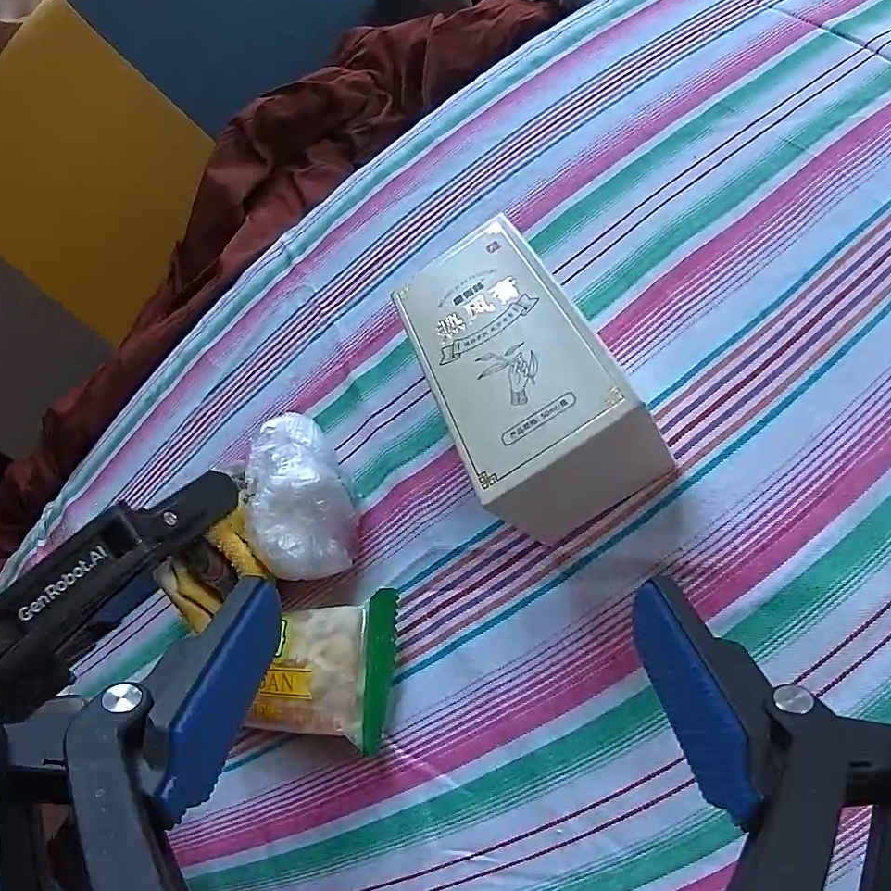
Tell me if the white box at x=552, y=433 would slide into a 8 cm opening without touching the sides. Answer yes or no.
Yes.
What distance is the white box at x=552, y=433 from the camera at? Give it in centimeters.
15.4 cm.
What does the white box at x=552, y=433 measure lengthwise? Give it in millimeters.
106 mm.
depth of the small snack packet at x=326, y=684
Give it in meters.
0.191 m.
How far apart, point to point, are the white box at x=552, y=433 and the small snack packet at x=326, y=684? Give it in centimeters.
12.5 cm.
